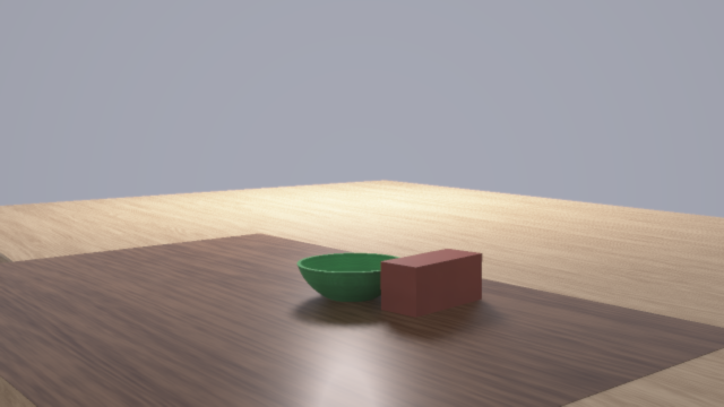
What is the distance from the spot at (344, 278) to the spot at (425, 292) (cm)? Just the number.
7.0
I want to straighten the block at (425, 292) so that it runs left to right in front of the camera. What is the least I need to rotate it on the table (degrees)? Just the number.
45
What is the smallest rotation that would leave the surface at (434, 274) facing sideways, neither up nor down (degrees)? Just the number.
0
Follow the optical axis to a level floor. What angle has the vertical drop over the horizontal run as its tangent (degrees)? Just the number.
6
